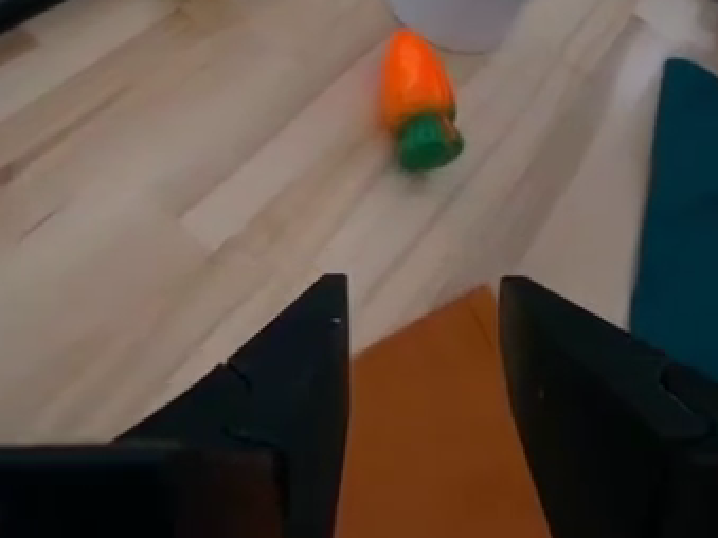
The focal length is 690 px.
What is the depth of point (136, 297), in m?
0.290
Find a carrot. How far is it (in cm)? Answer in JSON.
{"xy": [414, 83], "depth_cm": 37.3}
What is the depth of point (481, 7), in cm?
42.3
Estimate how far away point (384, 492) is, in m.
0.274
